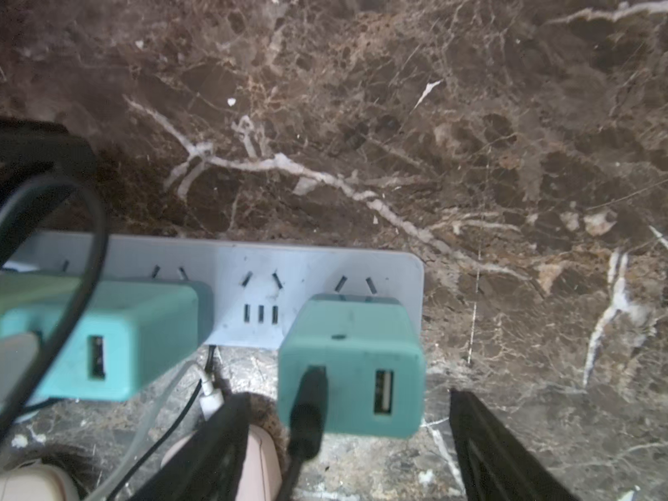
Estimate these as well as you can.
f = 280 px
The teal charger at (144, 324) is on the left or the right of the end effector?
left

so is the power strip at (264, 279) left of the tool tip or what
yep

What is the depth value of the power strip at (264, 279)?
about 126 mm

Looking down the gripper's axis, how far ahead of the tips is the teal charger at (144, 324)?
about 6 mm

